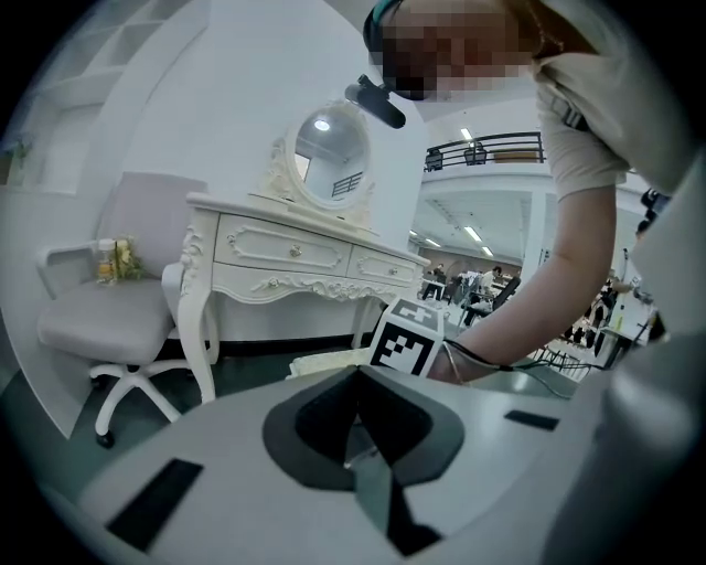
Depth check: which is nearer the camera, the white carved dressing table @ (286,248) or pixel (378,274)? The white carved dressing table @ (286,248).
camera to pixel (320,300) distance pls I'd say 40.2 inches.
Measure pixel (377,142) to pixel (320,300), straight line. roughly 43.3 inches
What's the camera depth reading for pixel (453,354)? Approximately 6.4 inches.
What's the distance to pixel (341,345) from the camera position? Estimated at 47.3 inches.
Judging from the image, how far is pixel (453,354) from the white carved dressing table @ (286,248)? About 16.6 inches, straight-line.
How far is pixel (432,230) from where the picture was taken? Its depth is about 199.2 inches.
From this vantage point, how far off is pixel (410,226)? 50.4 inches or so.
